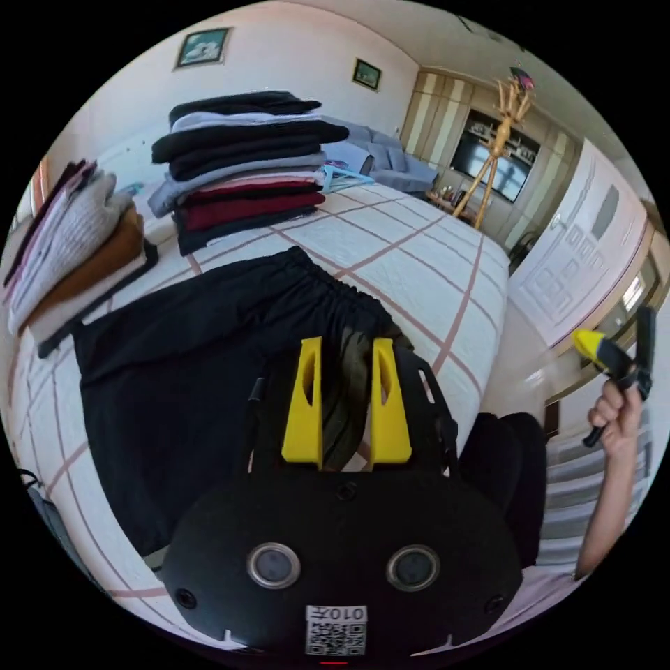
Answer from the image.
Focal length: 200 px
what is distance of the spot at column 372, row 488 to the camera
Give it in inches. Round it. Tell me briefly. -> From the viewpoint of this photo, the spot at column 372, row 488 is 2 inches away.
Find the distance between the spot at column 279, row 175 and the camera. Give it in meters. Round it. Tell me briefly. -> The spot at column 279, row 175 appears at a camera distance of 0.36 meters.
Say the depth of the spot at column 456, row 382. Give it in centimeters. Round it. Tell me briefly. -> Along the camera's viewing axis, the spot at column 456, row 382 is 28 centimeters out.
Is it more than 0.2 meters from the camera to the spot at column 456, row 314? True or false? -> True
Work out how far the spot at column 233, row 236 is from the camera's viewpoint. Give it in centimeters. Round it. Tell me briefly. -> The spot at column 233, row 236 appears at a camera distance of 42 centimeters.
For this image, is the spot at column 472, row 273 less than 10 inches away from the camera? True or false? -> False
